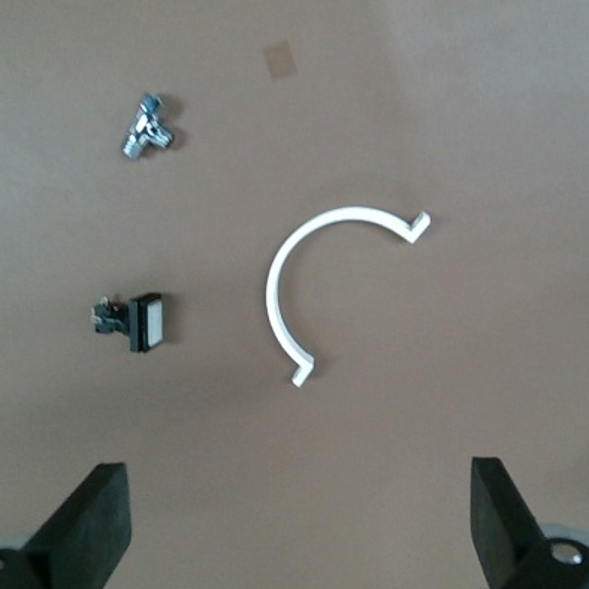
<question>In which lateral direction, left or right, does the white curved strip @ column 274, row 280 sit relative to the gripper?
A: left
B: right</question>
<answer>A</answer>
<question>how far from the small black switch @ column 138, row 323 are the gripper tips right now
A: 39.1 cm
B: 75.7 cm</question>
<answer>A</answer>
<question>In the gripper frame, how far must I translate up or down so I'm aligned with the white curved strip @ column 274, row 280?</question>
<answer>Up: 0.6 cm.</answer>
<question>How much lateral travel brings the tool tip in line with the metal fitting @ column 147, row 130?
A: left: 15.9 cm
B: right: 15.9 cm</question>
<answer>A</answer>
<question>How far in front of the end effector tip, along its axis, is the metal fitting @ column 147, row 130?
A: 73.9 cm
B: 153.8 cm
C: 320.2 cm
D: 35.5 cm</question>
<answer>D</answer>
<question>on the wrist cam picture how far up or down is the metal fitting @ column 147, row 130 from where the fingers aim
A: down: 13.9 cm
B: up: 13.9 cm</question>
<answer>B</answer>
<question>How far must I push the gripper forward so the fingertips line up with the white curved strip @ column 274, row 280?
A: 36.5 cm
B: 173.8 cm
C: 16.7 cm
D: 79.6 cm</question>
<answer>A</answer>
